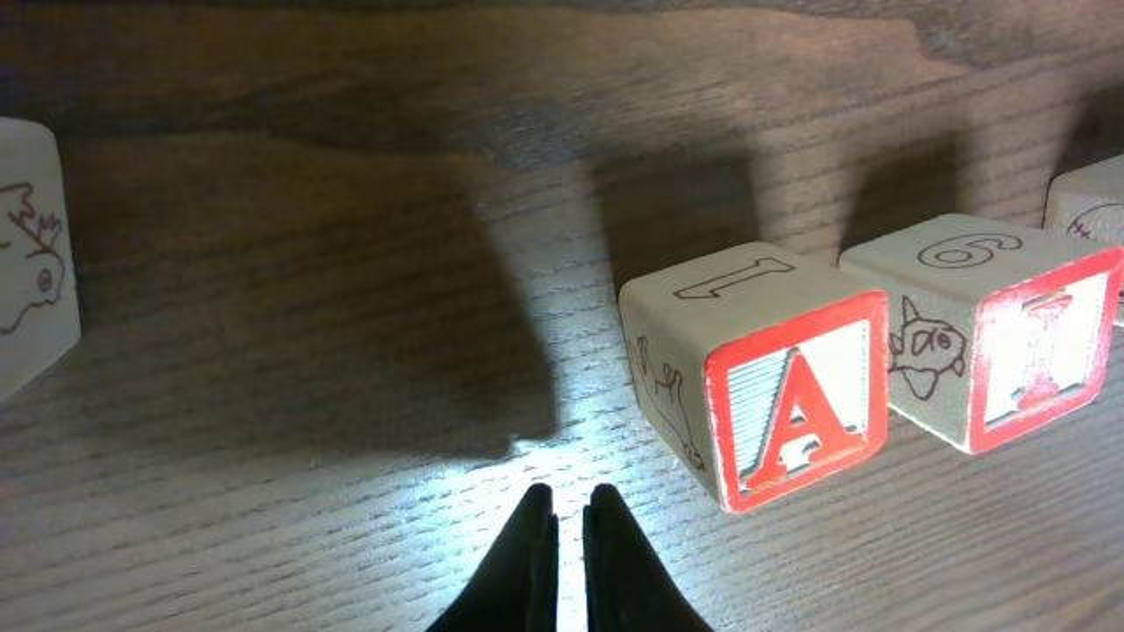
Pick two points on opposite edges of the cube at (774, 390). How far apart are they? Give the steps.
Actual size ≈ 4.1 cm
Opposite edges: (731, 248), (804, 484)
Apparent size = √((804 − 731)² + (484 − 248)²) = 247 px
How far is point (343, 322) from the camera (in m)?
0.088
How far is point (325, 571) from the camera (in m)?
0.101
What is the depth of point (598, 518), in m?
0.080
